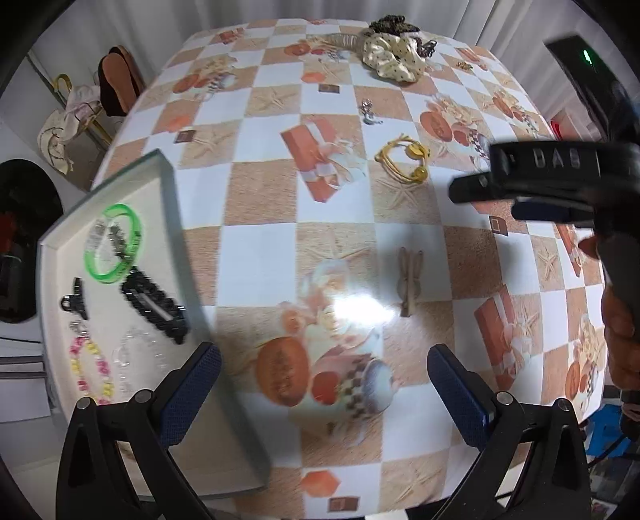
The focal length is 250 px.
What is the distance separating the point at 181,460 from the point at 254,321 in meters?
0.150

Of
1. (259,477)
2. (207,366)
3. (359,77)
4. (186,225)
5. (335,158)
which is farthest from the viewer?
(359,77)

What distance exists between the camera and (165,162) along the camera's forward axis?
0.603 ft

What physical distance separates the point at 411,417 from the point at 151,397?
181mm

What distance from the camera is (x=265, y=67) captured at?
0.251m

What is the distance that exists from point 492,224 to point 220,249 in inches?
10.24

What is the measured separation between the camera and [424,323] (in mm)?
182

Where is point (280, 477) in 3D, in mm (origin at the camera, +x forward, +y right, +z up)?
(148, -35, -167)

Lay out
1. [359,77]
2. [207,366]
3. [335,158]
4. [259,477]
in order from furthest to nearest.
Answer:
[359,77], [335,158], [259,477], [207,366]

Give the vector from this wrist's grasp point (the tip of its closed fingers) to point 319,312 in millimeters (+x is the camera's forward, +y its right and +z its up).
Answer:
(51, -2, 6)

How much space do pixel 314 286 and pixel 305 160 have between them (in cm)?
11.7

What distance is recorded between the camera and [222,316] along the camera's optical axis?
0.582 ft

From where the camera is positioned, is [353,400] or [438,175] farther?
[438,175]

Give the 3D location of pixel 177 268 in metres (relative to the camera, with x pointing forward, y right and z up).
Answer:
(0.179, -0.120, 0.004)

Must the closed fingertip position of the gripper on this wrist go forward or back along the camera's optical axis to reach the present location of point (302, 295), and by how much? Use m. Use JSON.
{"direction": "forward", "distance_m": 0.053}

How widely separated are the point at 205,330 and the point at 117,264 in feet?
0.378

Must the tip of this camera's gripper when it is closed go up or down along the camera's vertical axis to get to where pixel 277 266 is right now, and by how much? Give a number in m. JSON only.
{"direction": "up", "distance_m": 0.040}

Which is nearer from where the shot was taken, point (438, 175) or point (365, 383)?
point (365, 383)

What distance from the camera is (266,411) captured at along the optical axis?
16.3 centimetres

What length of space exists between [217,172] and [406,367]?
0.780 feet

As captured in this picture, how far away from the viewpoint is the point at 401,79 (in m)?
0.236

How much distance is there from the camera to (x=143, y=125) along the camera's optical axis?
0.219m

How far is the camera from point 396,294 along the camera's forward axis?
0.613ft

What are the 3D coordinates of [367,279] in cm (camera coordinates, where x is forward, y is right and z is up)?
(18.9, 3.4, -0.5)

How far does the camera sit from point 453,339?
0.180 m

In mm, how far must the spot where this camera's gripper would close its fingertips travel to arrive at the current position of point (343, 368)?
57
